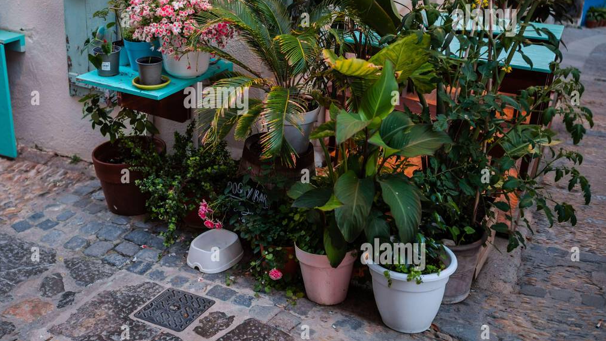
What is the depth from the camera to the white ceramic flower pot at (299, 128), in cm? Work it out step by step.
Opposite edges: (314, 108), (299, 154)
Real size across the line of sight: about 31.6 cm
Apparent size = sqrt((314 - 299)^2 + (154 - 108)^2) = 48 px
Focal length: about 680 px
Depth = focal length * real size / apparent size = 680 * 31.6 / 48 = 447.7 cm
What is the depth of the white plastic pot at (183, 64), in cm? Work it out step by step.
Opposite edges: (163, 66), (209, 62)
Real size across the line of sight: about 33.3 cm
Apparent size = sqrt((209 - 163)^2 + (66 - 62)^2) = 46 px
Depth = focal length * real size / apparent size = 680 * 33.3 / 46 = 492.3 cm
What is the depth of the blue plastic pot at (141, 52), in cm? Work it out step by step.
Opposite edges: (126, 54), (159, 54)
Real size across the line of sight: about 24.6 cm
Apparent size = 159 - 126 = 33 px
Depth = focal length * real size / apparent size = 680 * 24.6 / 33 = 506.9 cm
